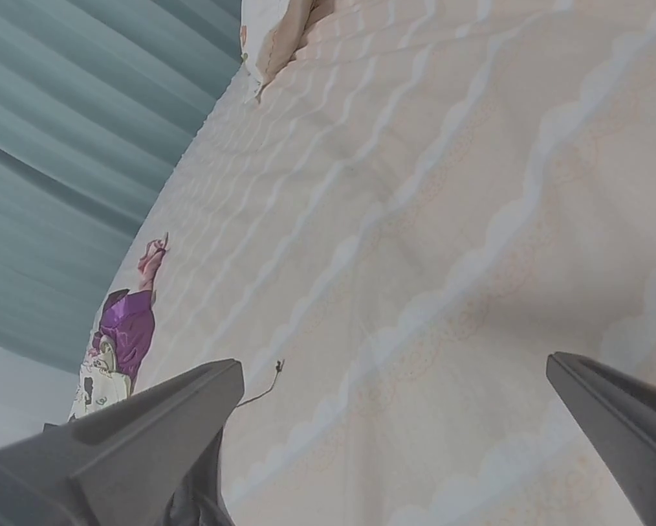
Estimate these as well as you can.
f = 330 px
point <352, 207> depth value ... 24.0 centimetres
point <144, 383> distance from lens ... 52.2 centimetres
Distance (point <508, 94>, point <363, 341>) ... 16.1 centimetres
greater camera distance (point <649, 263>, point <515, 42>) ... point <515, 42>
point <363, 341> z-depth ... 18.7 centimetres
point <508, 94> camera range ... 15.2 centimetres
point <352, 207> ↔ point <649, 263> distance ... 18.6 centimetres
